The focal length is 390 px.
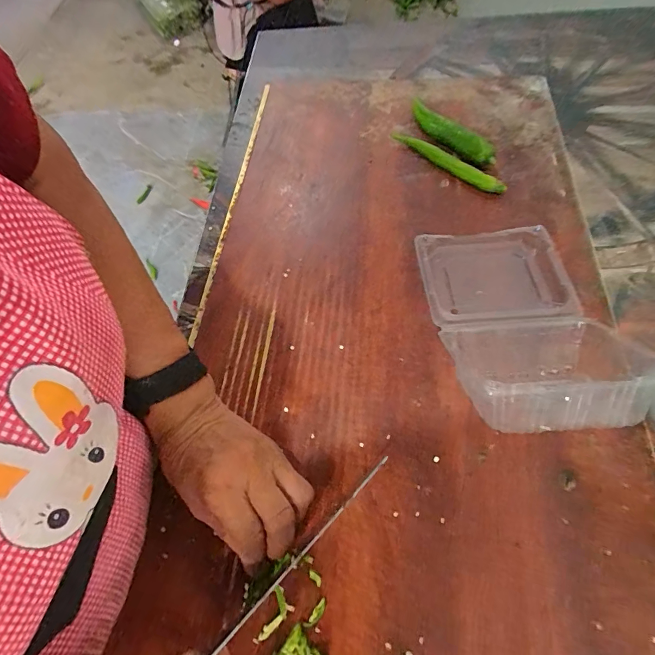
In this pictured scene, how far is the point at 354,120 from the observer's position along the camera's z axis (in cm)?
54.0

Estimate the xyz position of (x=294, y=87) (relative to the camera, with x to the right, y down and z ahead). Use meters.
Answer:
(-0.051, -0.366, 0.589)

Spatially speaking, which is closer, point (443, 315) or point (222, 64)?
point (443, 315)

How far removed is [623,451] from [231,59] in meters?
1.769

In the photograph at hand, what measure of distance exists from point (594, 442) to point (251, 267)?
355 millimetres

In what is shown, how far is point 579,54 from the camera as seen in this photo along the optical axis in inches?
22.98

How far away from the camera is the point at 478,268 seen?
0.406 metres

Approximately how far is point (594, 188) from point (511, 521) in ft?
1.324

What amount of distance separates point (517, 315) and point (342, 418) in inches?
7.34

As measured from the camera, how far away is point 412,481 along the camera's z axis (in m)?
0.306

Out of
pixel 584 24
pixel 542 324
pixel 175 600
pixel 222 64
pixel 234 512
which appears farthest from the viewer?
pixel 222 64

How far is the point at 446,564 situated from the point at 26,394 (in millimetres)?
279

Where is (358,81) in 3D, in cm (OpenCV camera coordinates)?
(4.6, -36.0, 56.6)

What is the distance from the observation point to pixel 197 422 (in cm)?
28.7

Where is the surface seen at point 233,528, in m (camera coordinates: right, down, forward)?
(-0.059, 0.127, 0.244)

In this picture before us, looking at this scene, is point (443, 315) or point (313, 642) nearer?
point (313, 642)

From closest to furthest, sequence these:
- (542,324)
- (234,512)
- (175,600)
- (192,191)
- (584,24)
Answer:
(234,512), (175,600), (542,324), (584,24), (192,191)

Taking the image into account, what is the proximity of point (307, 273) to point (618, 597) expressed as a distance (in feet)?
1.179

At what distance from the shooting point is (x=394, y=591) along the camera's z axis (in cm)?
27.3

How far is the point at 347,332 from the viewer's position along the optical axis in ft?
1.234

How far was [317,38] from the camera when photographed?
629 millimetres

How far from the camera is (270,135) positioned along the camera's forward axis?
0.525m

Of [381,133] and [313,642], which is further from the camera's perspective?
[381,133]
